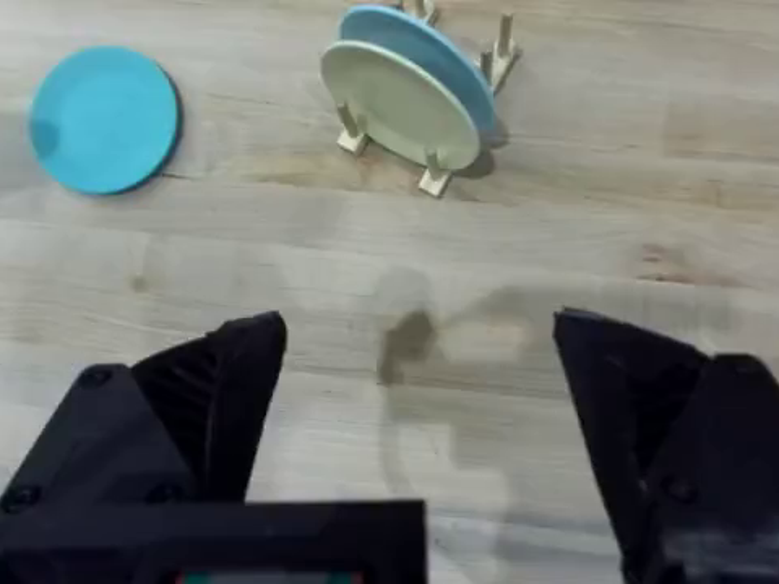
Input: For this image, determine the depth of the blue plate located at <104, 114>. [centimetres] Round it.
Output: 45
Input: need width of the blue plate located at <104, 114>
[centimetres] Round it.
Output: 12
